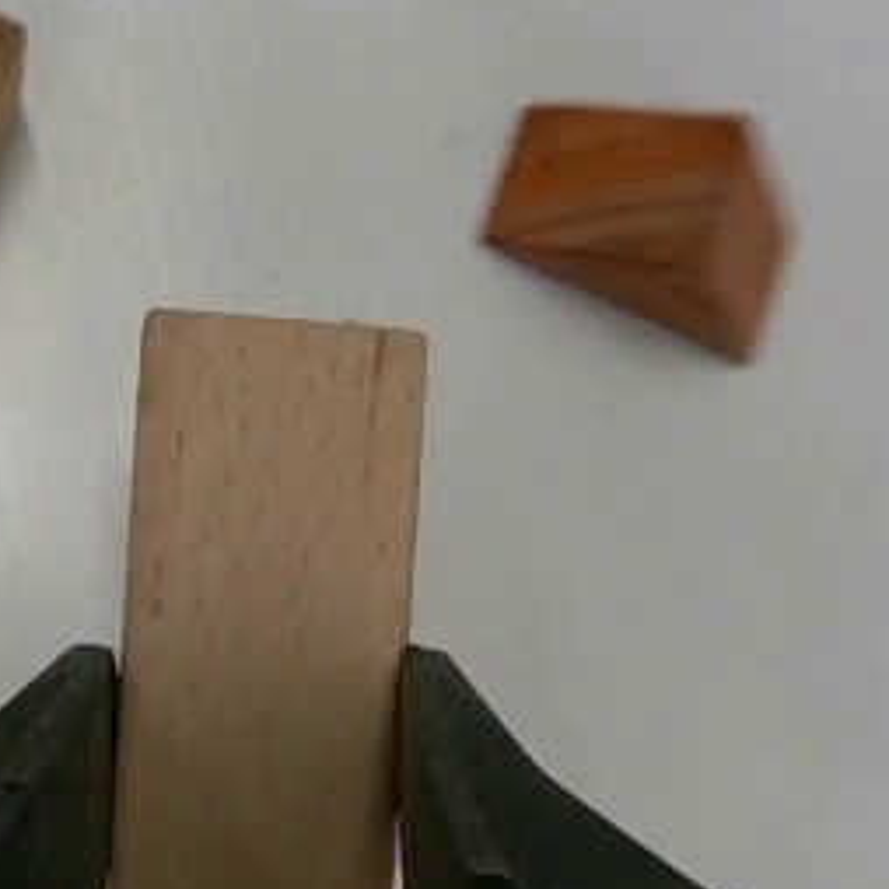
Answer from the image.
To increase the gap between the reddish wedge and the light-tan block at pixel (274, 554) by moving only the reddish wedge, do I sweep it left or right in the image?
Answer: right
If the camera image is displayed rotated a half-turn, which side, left or right, would the reddish wedge be on relative to the light-tan block at pixel (274, 554)?
Answer: left
Would a line sliding down from the top of the photo reach the light-tan block at pixel (274, 554) before the reddish wedge?
Answer: no
Suppose someone insists the reddish wedge is not farther from the camera than the light-tan block at pixel (274, 554). Are they wrong or right?
Answer: wrong
Suppose the lens is sharp at the distance of the reddish wedge. Is the light-tan block at pixel (274, 554) blurry from being in front of the focus or behind the focus?
Answer: in front of the focus
